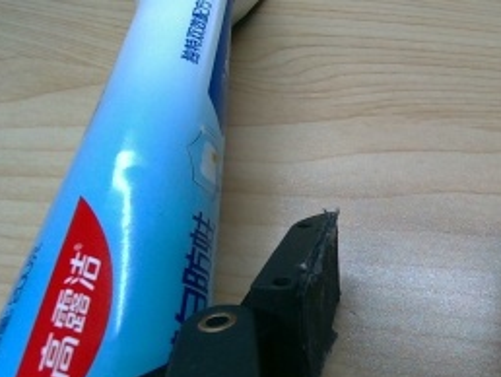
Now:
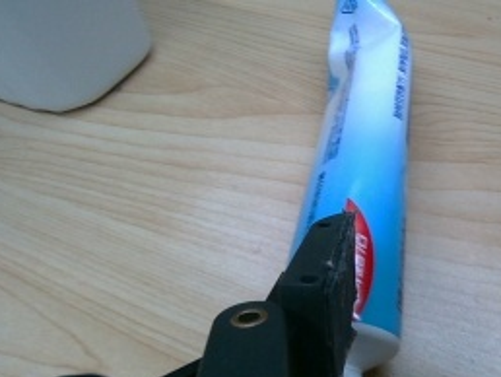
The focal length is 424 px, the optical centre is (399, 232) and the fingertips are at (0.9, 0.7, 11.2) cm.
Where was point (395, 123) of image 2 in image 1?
[187, 69]
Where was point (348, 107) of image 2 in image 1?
[122, 55]
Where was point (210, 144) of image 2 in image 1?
out of view
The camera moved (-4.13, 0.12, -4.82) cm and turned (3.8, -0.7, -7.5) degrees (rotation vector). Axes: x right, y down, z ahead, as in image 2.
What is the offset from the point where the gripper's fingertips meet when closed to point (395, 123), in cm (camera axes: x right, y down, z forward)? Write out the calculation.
Match in image 1: (187, 69)
Lens distortion: small
Corrected for the turn = (187, 69) rotated by (-3.8, 0.7, 7.5) degrees = (219, 76)
Shift in x = 219 - 395 = -176 px
Pixels from centre = 219 - 399 = -180 px
Depth = (focal length * move right - pixels from centre * move ahead) / shift = (424 * (-4.13) - (-180) * (-4.82)) / (-176) = (-1751.12 - 867.6) / (-176) = -2618.72 / (-176) = 14.9 cm
Right of the camera = (x - centre x) * depth / focal length = (395 - 399) * 14.9 / 424 = -0.1 cm
Down from the camera = (y - centre y) * depth / focal length = (123 - 232) * 14.9 / 424 = -3.8 cm
From the fingertips = (right, down, depth) - fingertips = (-0.1, -3.8, 14.9) - (0.9, 0.7, 11.2) = (-1.0, -4.5, 3.7) cm
Would closing now pinch that exact spot? no
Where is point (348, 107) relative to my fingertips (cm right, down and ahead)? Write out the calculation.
Match in image 1: (122, 55)
Lens distortion: small
Corrected for the turn = (122, 55) rotated by (-3.8, 0.7, 7.5) degrees = (159, 56)
Shift in x = 159 - 348 = -189 px
Pixels from centre = 159 - 399 = -240 px
Depth = (focal length * move right - pixels from centre * move ahead) / shift = (424 * (-4.13) - (-240) * (-4.82)) / (-189) = (-1751.12 - 1156.8) / (-189) = -2907.92 / (-189) = 15.4 cm
Right of the camera = (x - centre x) * depth / focal length = (348 - 399) * 15.4 / 424 = -1.9 cm
Down from the camera = (y - centre y) * depth / focal length = (107 - 232) * 15.4 / 424 = -4.5 cm
From the fingertips = (right, down, depth) - fingertips = (-1.9, -4.5, 15.4) - (0.9, 0.7, 11.2) = (-2.8, -5.2, 4.2) cm
Would closing now pinch that exact spot? no
